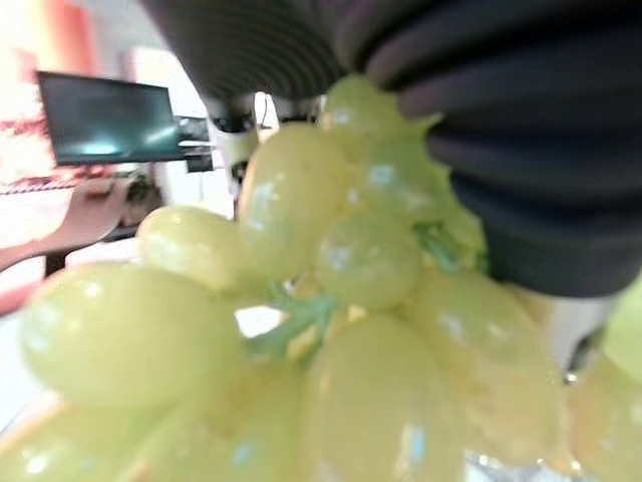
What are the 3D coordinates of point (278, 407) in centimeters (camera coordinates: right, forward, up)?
(-0.9, 5.6, -2.7)

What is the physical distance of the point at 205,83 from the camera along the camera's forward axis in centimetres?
7.2

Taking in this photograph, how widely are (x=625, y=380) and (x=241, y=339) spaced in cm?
8.7

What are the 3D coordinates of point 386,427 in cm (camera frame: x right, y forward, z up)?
(0.9, 4.8, -2.6)

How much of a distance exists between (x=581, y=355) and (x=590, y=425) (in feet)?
0.059

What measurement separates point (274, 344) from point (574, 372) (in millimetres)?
68

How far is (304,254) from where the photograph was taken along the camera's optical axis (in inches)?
2.44

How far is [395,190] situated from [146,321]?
0.052 meters

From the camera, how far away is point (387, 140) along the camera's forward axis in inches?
2.54

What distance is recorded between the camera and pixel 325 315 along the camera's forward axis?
6.4 centimetres

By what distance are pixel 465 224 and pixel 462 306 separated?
0.018m

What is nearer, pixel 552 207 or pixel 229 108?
pixel 552 207

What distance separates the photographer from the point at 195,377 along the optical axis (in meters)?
0.055

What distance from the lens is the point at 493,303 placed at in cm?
5.7

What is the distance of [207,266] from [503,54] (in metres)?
0.058

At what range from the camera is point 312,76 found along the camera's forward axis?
0.067 m

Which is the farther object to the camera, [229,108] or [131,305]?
[229,108]

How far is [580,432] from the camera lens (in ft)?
0.232

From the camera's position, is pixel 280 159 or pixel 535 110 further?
pixel 280 159

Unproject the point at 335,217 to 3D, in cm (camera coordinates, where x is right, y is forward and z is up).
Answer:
(0.2, 6.3, 0.8)

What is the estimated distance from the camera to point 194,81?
0.237 feet
